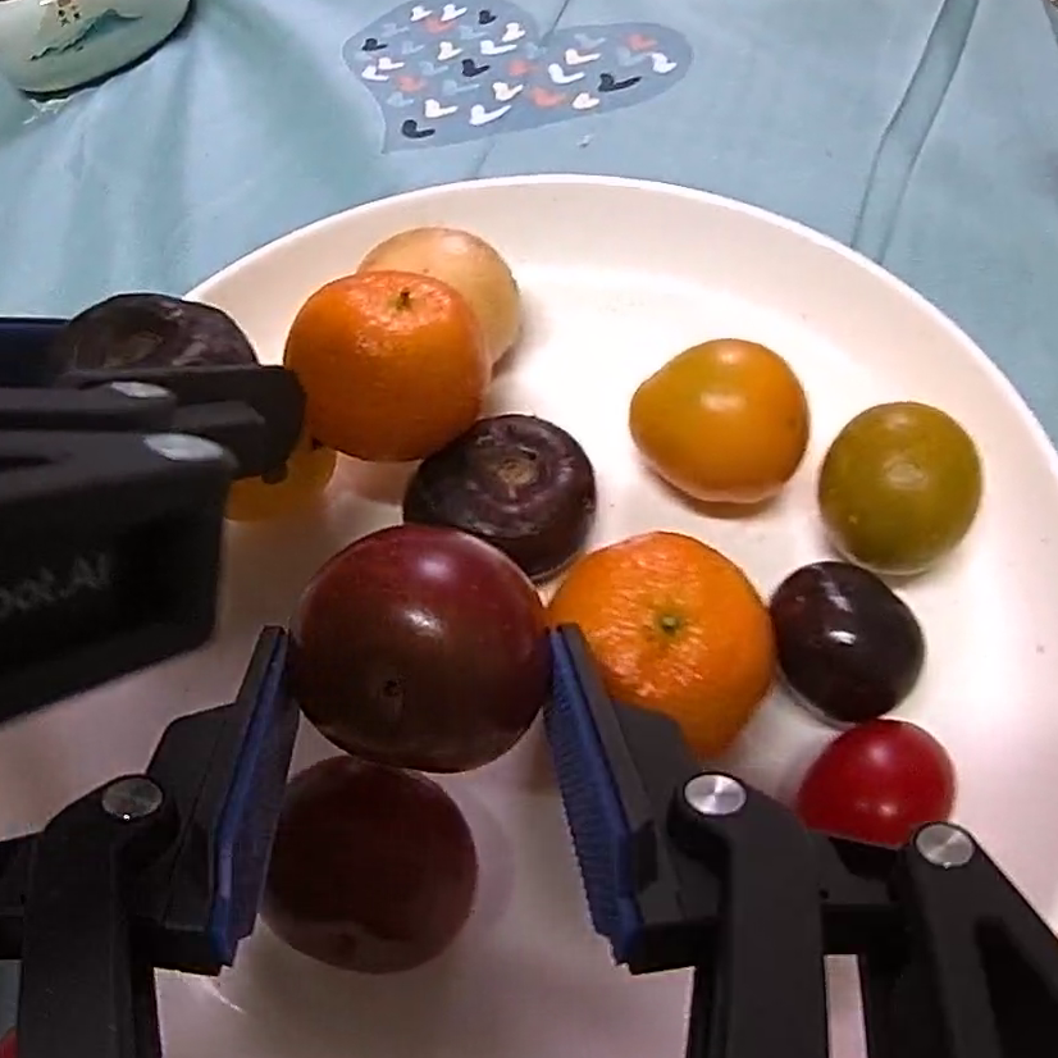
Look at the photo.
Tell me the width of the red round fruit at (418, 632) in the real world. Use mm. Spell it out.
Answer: Thirty-six millimetres
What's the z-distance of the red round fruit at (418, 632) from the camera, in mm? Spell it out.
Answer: One hundred three millimetres
